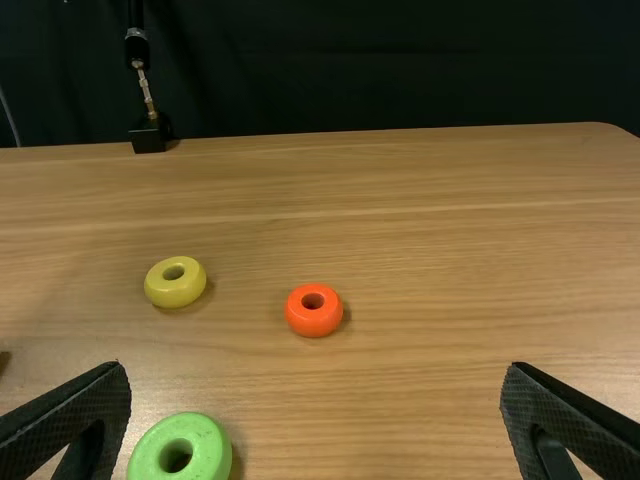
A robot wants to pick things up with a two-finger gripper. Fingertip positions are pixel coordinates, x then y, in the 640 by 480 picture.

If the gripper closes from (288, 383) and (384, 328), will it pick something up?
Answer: No

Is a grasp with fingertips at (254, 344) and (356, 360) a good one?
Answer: No

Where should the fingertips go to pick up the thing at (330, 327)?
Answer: [[272, 319], [357, 315]]

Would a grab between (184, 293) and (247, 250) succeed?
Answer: No

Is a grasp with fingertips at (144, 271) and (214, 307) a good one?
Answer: Yes

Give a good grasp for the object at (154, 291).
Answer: [[134, 302], [218, 274]]

